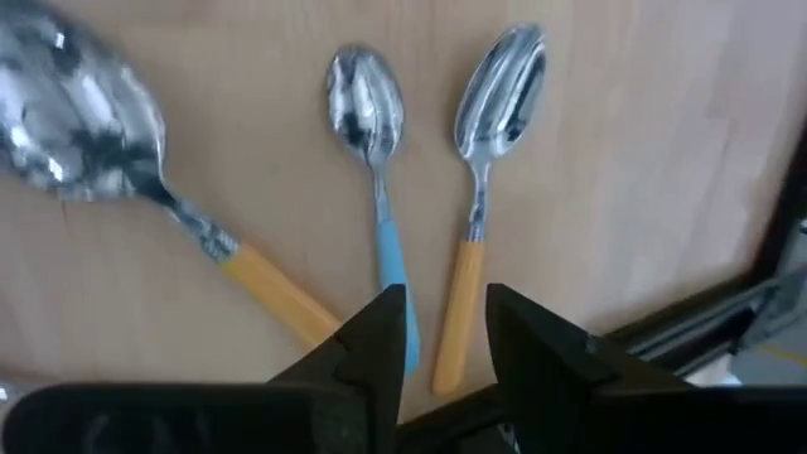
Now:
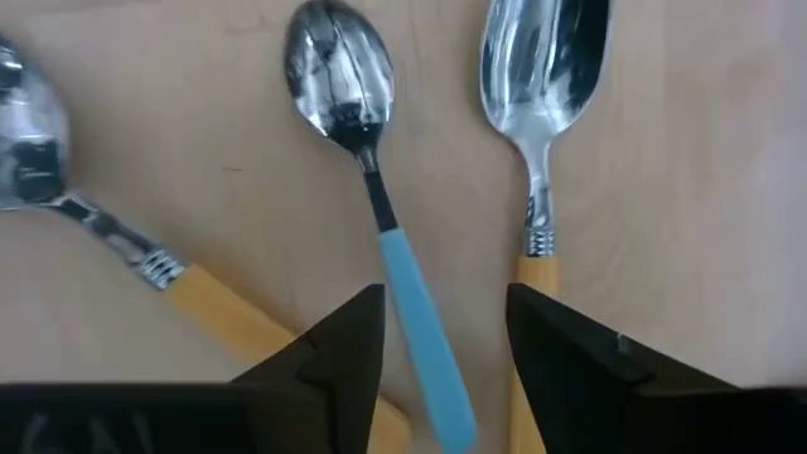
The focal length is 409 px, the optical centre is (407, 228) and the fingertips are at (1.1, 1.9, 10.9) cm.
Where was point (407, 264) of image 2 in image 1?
[394, 246]
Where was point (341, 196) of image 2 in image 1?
[350, 189]
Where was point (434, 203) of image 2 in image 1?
[412, 200]
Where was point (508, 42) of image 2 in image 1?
[480, 102]
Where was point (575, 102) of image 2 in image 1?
[511, 138]
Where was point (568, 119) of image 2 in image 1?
[504, 146]
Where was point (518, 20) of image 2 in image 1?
[489, 90]
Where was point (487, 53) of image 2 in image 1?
[465, 107]
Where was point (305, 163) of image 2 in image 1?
[328, 162]
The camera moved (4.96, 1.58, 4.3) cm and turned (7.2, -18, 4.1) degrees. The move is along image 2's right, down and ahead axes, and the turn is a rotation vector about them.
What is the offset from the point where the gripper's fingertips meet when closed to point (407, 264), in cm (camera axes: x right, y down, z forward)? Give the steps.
In image 1: (394, 246)
Lens distortion: small
Without the rotation = (394, 246) rotated by (-7.2, 18, -4.1) degrees = (530, 296)
Shift in x = 530 - 407 = 123 px
Pixels from centre = 530 - 407 = 123 px
Depth = (focal length * move right - pixels from centre * move ahead) / shift = (409 * 4.96 - 123 * 4.3) / 123 = (2028.64 - 528.9) / 123 = 1499.74 / 123 = 12.2 cm
Right of the camera = (x - centre x) * depth / focal length = (407 - 407) * 12.2 / 409 = 0.0 cm
Down from the camera = (y - centre y) * depth / focal length = (264 - 228) * 12.2 / 409 = 1.1 cm
From the fingertips = (right, down, depth) - fingertips = (0.0, 1.1, 12.2) - (1.1, 1.9, 10.9) = (-1.1, -0.8, 1.3) cm
Between the fingers? maybe
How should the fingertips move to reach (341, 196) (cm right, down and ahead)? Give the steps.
In image 1: (350, 189)
Lens distortion: small
Without the rotation = (350, 189) rotated by (-7.2, 18, -4.1) degrees = (479, 240)
Shift in x = 479 - 341 = 138 px
Pixels from centre = 479 - 407 = 72 px
Depth = (focal length * move right - pixels from centre * move ahead) / shift = (409 * 4.96 - 72 * 4.3) / 138 = (2028.64 - 309.6) / 138 = 1719.04 / 138 = 12.5 cm
Right of the camera = (x - centre x) * depth / focal length = (341 - 407) * 12.5 / 409 = -2.0 cm
Down from the camera = (y - centre y) * depth / focal length = (196 - 228) * 12.5 / 409 = -1.0 cm
From the fingertips = (right, down, depth) - fingertips = (-2.0, -1.0, 12.5) - (1.1, 1.9, 10.9) = (-3.1, -2.9, 1.6) cm
Between the fingers? no
